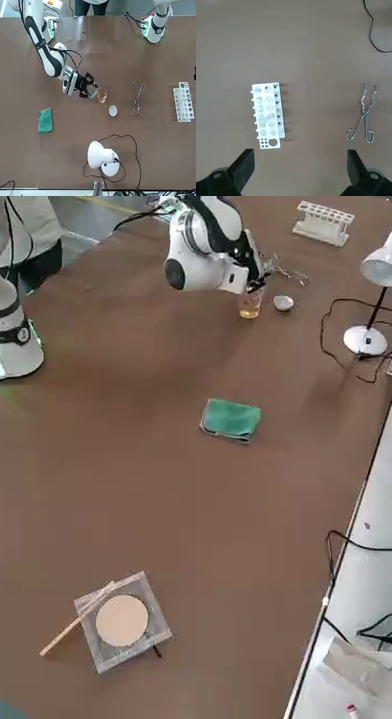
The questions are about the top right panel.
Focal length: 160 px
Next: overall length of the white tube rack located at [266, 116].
8.8 inches

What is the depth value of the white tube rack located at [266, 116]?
20.8 inches

